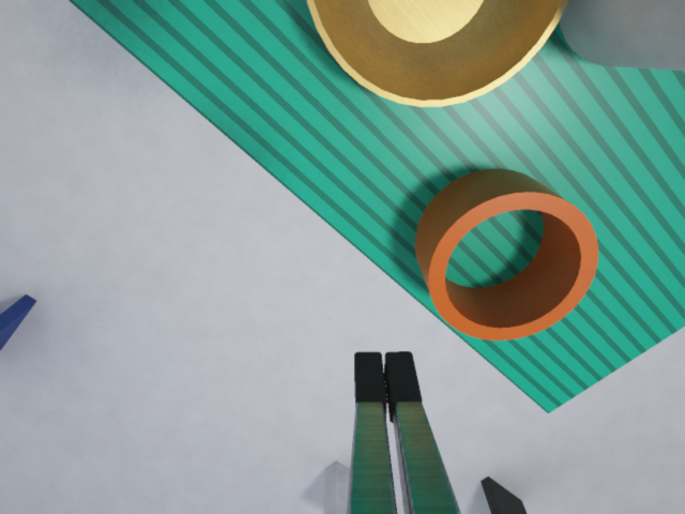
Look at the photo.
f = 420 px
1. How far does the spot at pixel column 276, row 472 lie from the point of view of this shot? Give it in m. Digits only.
1.8
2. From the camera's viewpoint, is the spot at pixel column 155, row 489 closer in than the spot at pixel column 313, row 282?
No
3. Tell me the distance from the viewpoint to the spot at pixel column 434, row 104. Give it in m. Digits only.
0.2
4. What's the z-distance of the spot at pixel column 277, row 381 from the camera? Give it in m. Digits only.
1.5
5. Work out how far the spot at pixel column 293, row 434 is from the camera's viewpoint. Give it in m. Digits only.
1.7
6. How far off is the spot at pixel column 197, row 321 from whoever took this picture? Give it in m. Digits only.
1.4
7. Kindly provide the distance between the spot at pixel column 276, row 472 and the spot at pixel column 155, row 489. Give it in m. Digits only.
0.5
